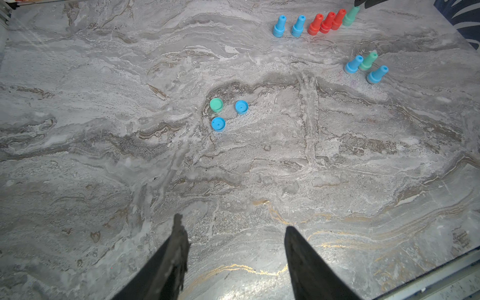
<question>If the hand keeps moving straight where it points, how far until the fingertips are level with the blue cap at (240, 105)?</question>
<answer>The blue cap at (240, 105) is 10.6 inches ahead.</answer>
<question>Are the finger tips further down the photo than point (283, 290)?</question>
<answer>No.</answer>
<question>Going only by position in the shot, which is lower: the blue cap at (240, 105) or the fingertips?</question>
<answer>The fingertips are lower in the shot.</answer>
